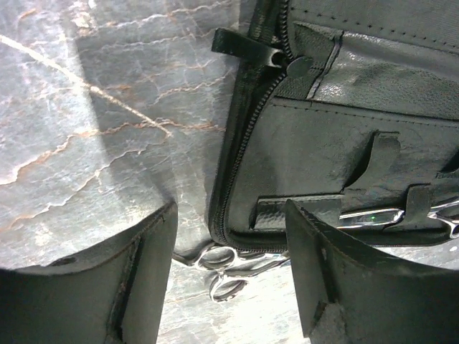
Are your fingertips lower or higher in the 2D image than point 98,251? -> higher
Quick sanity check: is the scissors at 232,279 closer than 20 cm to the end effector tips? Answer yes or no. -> yes
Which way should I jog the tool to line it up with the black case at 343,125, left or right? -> right
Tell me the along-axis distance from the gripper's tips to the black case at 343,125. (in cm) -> 2.5 cm
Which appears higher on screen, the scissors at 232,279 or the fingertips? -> the fingertips
